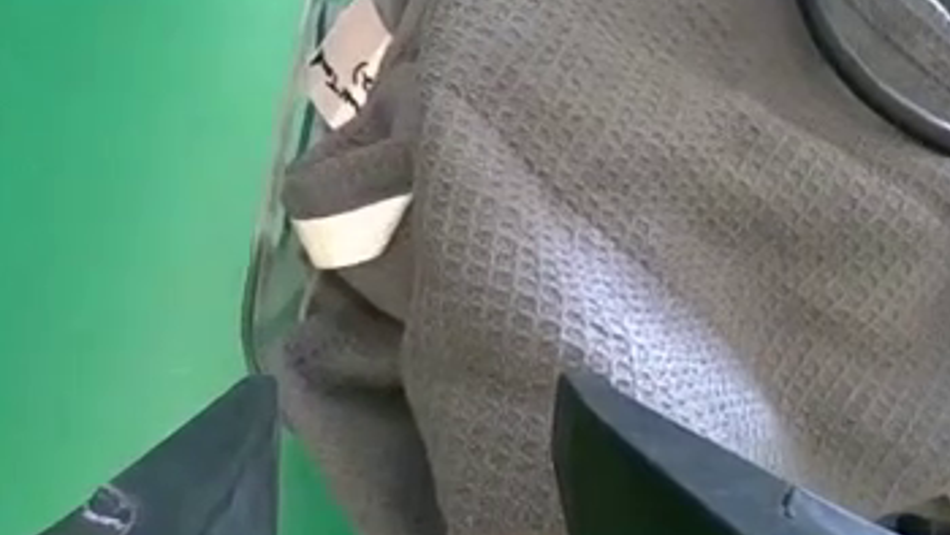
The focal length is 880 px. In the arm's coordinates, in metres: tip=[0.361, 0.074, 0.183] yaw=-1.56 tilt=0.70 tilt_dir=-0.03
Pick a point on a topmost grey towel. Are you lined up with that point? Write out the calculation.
Topmost grey towel: at (921, 321)
Spot straight below the gripper: (397, 489)
Offset right in the image ≈ 0.119 m
Offset up in the image ≈ 0.039 m
Image right, in the arm's axes = (cos(yaw), sin(yaw)) = (cos(-1.56), sin(-1.56)) = (0.011, -1.000)
Image up, in the arm's axes = (-sin(yaw), cos(yaw)) = (1.000, 0.011)
Move = offset right · image right + offset up · image up = 0.119 · (0.011, -1.000) + 0.039 · (1.000, 0.011) = (0.040, -0.119) m
Target = tip + move = (0.361, 0.074) + (0.040, -0.119) = (0.401, -0.045) m
Distance to move = √(0.040² + (-0.119)²) = 0.126 m
Lined up (within 0.02 m)? 0.126 ≥ 0.02, so no
